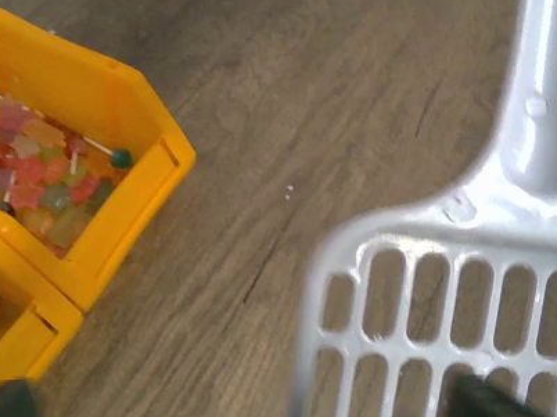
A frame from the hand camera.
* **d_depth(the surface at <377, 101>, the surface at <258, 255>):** 0.086 metres
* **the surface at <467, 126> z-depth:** 0.435 metres
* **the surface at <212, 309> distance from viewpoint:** 0.322 metres
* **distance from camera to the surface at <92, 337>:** 0.300 metres
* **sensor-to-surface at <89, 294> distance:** 0.279 metres
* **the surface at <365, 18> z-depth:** 0.479 metres
